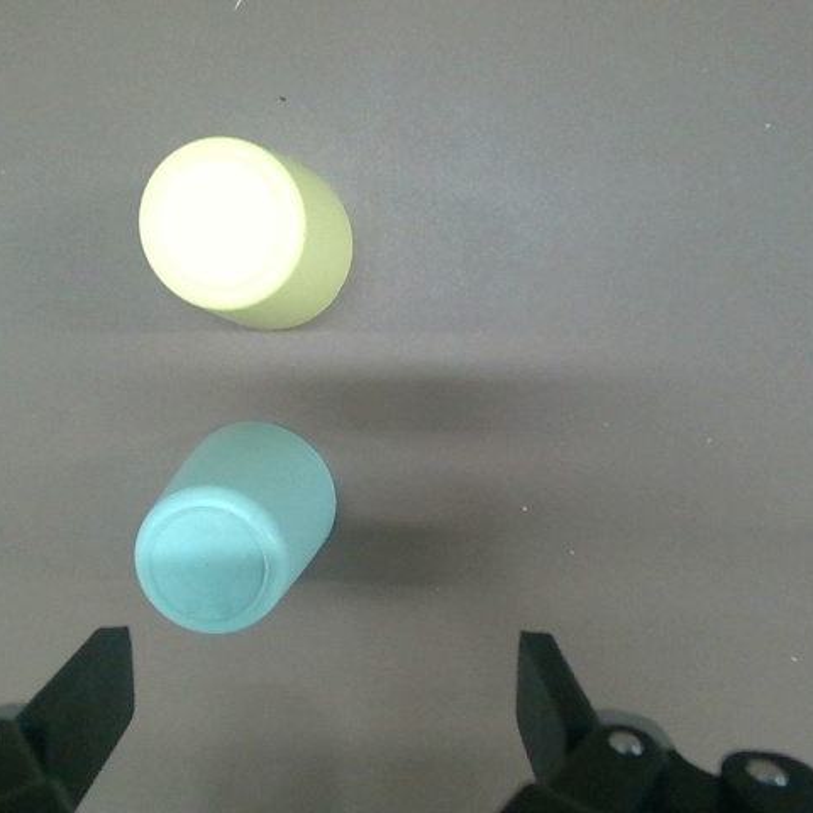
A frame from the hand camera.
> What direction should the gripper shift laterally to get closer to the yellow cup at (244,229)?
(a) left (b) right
a
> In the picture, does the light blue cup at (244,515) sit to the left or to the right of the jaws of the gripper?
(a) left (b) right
a
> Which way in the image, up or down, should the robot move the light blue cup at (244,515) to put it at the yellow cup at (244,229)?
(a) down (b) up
b
